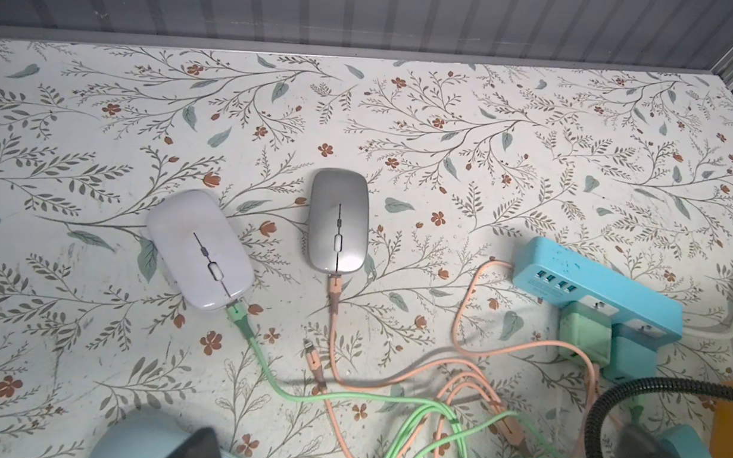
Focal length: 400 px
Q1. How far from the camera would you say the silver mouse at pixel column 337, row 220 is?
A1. 38 cm

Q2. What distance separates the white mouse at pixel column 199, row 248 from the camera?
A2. 35 cm

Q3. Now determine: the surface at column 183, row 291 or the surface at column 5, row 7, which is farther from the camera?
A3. The surface at column 5, row 7

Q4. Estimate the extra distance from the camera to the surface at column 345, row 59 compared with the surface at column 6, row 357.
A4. 20 cm

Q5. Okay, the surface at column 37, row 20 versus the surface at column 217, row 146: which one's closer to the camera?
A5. The surface at column 217, row 146

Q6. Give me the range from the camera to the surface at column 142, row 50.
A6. 48 cm

